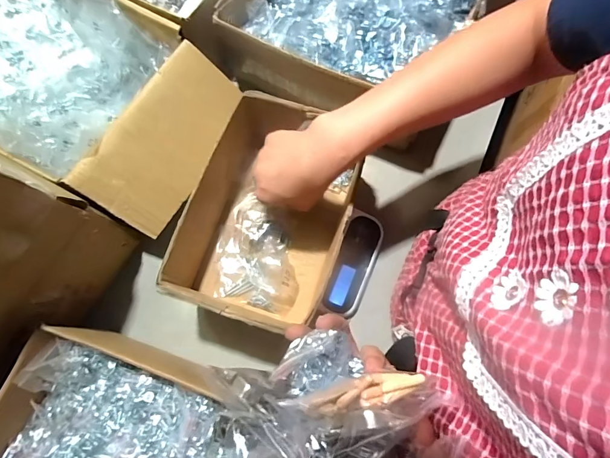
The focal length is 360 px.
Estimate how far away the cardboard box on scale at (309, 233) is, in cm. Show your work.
Opposite edges: (309, 106), (229, 318)
Real size ≈ 27.3 cm
Apparent size = √((309 − 229)² + (318 − 106)²) = 227 px
Distance from the camera = focal length × real size ÷ apparent size = 360 × 27.3 ÷ 227 = 43.3 cm
